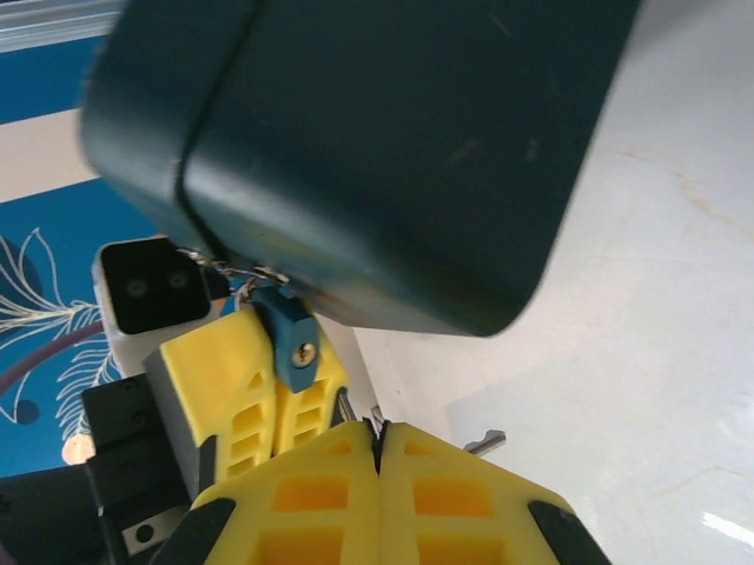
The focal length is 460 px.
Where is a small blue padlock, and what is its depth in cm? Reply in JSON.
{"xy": [286, 333], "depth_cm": 13.1}
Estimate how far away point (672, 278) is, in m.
0.145
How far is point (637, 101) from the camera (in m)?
0.136
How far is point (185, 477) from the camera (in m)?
0.159
